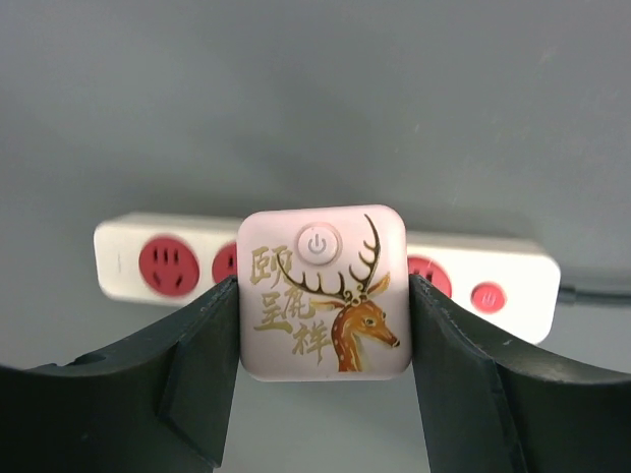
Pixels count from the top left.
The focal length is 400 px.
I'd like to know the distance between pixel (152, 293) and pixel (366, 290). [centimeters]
about 15.9 cm
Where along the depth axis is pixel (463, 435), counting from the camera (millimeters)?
about 85 mm
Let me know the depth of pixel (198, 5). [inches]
about 8.2 in
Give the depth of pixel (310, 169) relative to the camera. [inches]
about 8.6 in
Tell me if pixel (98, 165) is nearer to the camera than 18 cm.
no
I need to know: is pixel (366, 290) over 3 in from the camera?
yes
